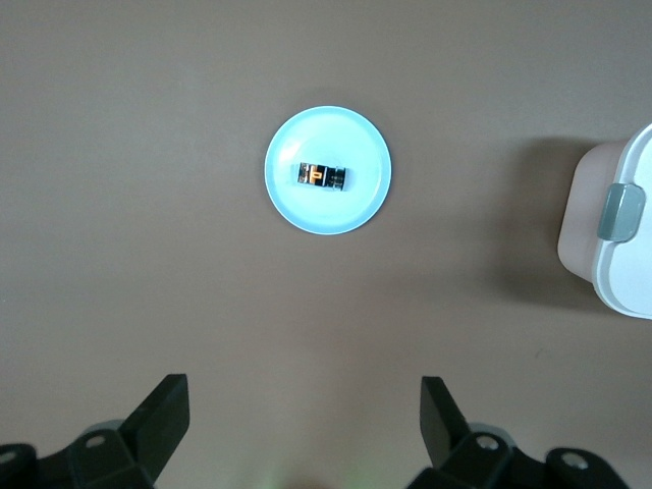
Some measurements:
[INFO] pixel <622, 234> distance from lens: 44.6 centimeters
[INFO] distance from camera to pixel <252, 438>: 67.9 centimeters
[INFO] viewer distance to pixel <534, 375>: 64.5 centimeters
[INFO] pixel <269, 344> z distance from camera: 64.7 centimeters
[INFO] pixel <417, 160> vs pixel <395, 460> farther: Pixel <395, 460>
